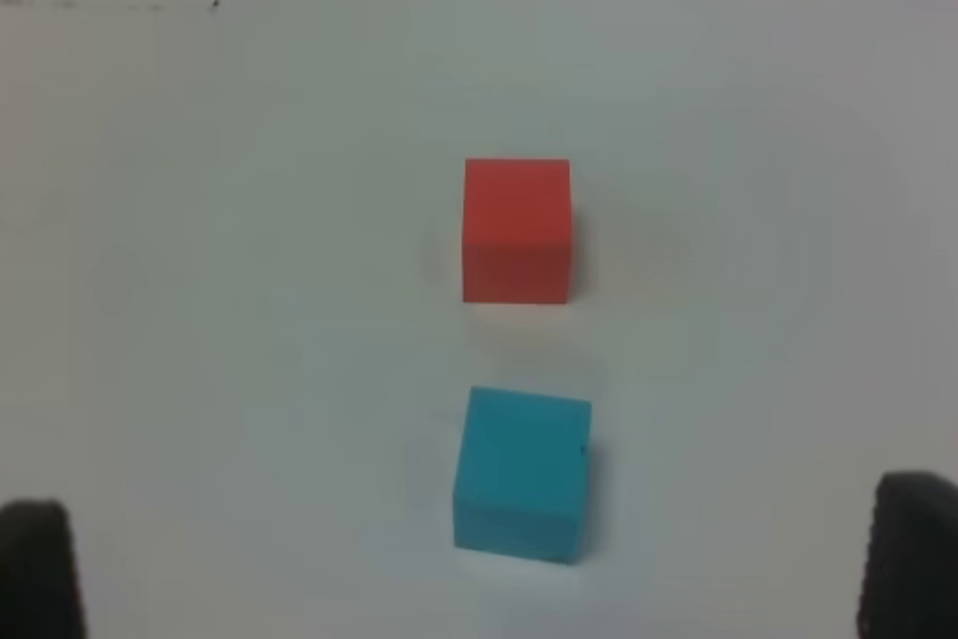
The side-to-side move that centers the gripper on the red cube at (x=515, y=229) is 3.2 cm right.
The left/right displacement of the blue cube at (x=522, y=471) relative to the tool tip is 2.9 cm right.
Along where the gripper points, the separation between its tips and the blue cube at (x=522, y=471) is 18.9 cm.
